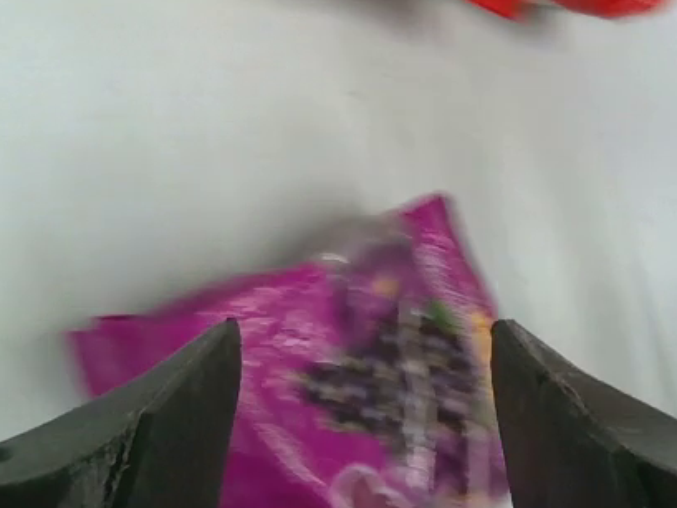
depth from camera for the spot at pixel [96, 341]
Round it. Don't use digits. nineteen centimetres
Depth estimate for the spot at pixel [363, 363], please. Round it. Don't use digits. twenty-three centimetres
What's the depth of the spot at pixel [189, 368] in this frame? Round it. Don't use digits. eleven centimetres
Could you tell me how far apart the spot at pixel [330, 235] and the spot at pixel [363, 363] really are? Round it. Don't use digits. ten centimetres
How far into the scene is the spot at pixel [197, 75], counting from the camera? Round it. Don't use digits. twenty-nine centimetres
